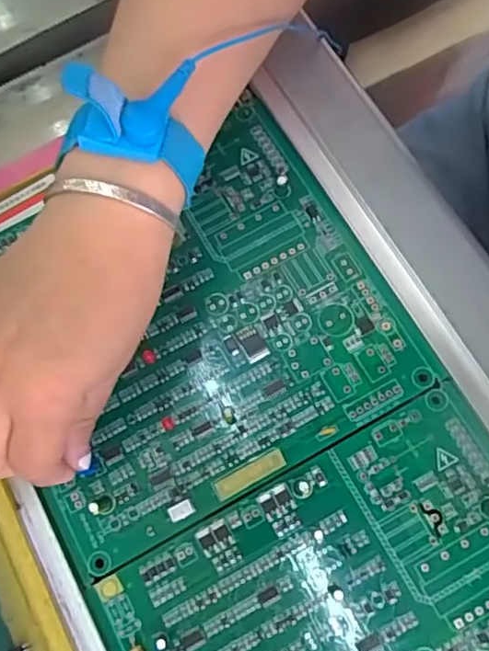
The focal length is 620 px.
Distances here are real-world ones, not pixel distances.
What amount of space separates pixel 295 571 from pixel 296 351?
99mm

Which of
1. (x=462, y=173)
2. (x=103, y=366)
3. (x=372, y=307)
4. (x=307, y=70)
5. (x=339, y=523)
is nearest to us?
(x=103, y=366)

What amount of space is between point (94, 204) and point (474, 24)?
20.74 inches

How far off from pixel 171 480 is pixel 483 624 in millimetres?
146

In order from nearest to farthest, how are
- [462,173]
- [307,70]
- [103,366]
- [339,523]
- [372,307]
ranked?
[103,366]
[339,523]
[372,307]
[307,70]
[462,173]

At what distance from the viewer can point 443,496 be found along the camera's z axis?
0.27 m

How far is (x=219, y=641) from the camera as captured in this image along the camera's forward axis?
0.26 m

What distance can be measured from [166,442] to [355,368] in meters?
0.10

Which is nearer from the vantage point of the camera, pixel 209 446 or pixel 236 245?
pixel 209 446

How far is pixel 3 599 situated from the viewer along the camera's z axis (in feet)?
0.84

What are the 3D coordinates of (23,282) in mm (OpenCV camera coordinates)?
(-82, -16, 228)

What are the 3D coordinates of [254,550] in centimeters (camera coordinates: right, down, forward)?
(0.4, 9.9, 27.0)

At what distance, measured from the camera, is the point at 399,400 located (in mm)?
287

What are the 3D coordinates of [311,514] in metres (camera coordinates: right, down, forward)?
(0.030, 0.084, 0.273)

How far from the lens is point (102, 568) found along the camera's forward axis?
271 millimetres

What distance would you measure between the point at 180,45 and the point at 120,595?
23.4 cm

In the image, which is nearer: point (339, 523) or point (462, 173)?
point (339, 523)

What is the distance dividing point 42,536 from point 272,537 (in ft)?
0.34

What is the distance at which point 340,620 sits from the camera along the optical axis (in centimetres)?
25.9

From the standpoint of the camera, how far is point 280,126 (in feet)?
1.08

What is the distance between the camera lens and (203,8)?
0.859 feet

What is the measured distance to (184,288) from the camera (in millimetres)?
309

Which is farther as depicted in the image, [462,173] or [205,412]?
[462,173]
